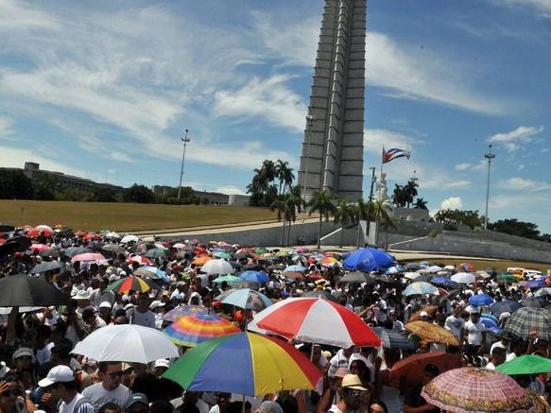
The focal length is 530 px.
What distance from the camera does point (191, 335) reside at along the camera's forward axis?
22.4 feet

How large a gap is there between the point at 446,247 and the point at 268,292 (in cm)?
6047

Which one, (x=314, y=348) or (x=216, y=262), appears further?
(x=216, y=262)

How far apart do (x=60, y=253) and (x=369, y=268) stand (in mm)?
11447

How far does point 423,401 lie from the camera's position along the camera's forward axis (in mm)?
6014

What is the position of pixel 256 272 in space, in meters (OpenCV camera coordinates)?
(-0.54, 1.90, 15.16)

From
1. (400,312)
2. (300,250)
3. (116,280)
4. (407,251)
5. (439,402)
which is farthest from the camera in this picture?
(407,251)

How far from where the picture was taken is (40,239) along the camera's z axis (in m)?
26.9

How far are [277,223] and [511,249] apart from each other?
3184 cm

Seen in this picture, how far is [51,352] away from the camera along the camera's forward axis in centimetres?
622

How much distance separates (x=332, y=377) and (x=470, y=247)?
6846 centimetres

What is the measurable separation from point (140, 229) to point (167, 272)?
41.5 meters

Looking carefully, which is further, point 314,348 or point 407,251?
point 407,251

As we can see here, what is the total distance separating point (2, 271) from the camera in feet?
47.1

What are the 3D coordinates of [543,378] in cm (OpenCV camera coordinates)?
(366, 235, 721)

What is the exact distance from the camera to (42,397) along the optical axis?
5002mm

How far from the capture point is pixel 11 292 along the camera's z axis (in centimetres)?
710

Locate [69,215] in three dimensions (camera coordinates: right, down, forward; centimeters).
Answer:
(-2719, 126, 6984)

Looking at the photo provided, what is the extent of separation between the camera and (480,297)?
15330 millimetres

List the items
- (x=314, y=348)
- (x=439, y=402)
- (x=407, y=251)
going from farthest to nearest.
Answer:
(x=407, y=251), (x=314, y=348), (x=439, y=402)

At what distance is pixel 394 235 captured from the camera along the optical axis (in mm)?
75234

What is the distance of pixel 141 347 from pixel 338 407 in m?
2.13

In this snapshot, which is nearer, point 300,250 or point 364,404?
point 364,404
